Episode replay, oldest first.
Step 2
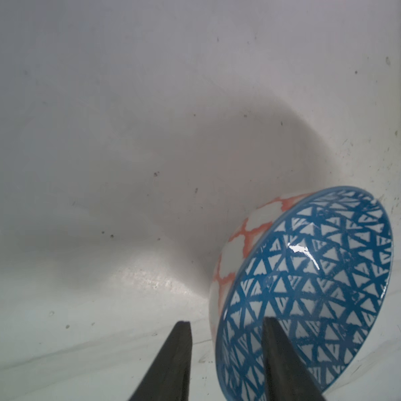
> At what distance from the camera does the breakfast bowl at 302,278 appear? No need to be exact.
About 6 inches.
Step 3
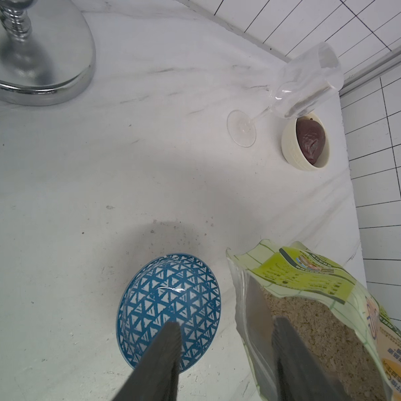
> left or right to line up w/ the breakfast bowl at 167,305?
Left, as far as I can tell.
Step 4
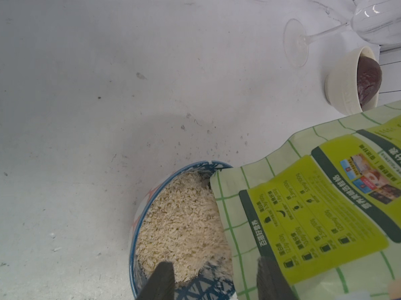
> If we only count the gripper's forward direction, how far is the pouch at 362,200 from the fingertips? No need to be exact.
Close to 2 inches.
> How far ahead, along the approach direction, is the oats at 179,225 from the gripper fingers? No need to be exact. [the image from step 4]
About 3 inches, forward only.
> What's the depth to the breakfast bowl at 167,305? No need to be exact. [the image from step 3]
10 inches.
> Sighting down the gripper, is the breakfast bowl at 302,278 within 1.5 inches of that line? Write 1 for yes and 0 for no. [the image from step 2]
0
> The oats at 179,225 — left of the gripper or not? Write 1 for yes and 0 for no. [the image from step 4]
1
